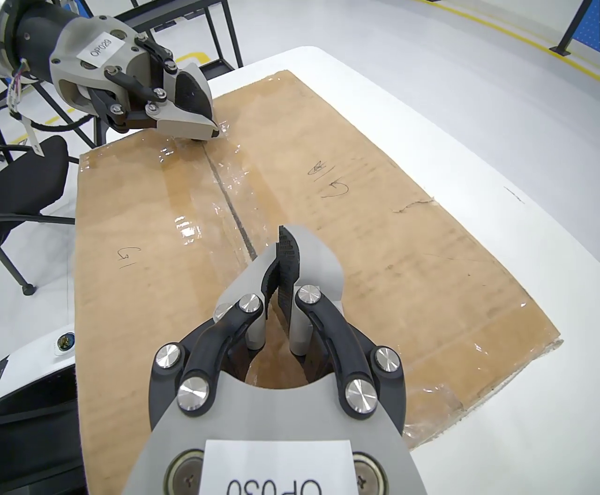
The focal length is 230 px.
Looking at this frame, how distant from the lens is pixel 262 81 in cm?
23.0

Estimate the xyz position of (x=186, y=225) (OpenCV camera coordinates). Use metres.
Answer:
(-0.070, -0.013, 0.162)

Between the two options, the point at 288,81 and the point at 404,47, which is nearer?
the point at 288,81

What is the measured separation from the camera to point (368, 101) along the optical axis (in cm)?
44.3

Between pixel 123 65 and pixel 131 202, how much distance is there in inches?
4.06

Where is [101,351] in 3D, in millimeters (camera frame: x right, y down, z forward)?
(-103, 61, 126)

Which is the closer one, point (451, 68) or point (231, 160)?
point (231, 160)

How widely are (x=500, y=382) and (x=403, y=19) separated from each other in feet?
9.89

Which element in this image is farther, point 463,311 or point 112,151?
point 112,151

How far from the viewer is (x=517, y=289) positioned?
0.350 feet

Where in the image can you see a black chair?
[27,179]

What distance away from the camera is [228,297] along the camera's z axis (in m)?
0.09

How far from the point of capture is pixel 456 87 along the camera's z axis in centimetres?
136.7

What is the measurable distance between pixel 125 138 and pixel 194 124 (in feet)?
0.32

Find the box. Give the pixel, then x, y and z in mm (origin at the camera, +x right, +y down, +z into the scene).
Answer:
[375,235], at (55, -5, 135)

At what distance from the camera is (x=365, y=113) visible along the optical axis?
427 millimetres

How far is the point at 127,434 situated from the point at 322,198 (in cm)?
16.7

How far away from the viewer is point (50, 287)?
1083 millimetres

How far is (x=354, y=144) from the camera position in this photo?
17.1 cm
